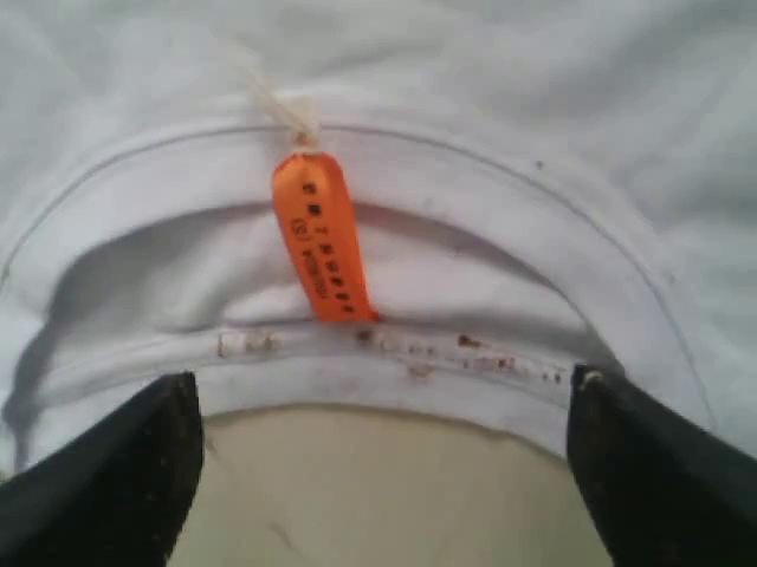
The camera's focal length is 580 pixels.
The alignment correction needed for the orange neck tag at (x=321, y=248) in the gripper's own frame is 1.5 cm left and 2.6 cm up.
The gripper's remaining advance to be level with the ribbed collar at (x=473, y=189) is 4.0 cm.
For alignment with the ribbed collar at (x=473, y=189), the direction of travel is right.
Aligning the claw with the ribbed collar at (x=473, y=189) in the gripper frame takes 2.2 cm right and 3.7 cm up.
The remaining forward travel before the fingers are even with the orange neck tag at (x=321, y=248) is 2.8 cm.
